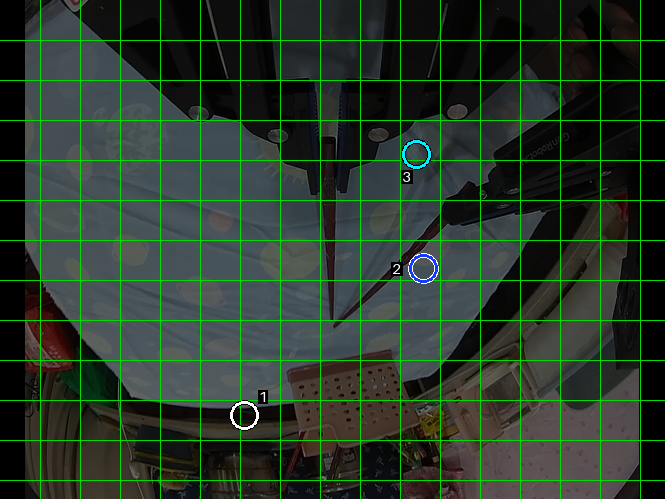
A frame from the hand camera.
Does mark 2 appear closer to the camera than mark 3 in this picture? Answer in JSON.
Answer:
{"value": false}
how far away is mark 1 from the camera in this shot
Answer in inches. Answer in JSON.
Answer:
{"value_in": 25.3}
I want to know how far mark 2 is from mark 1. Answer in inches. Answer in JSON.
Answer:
{"value_in": 28.4}
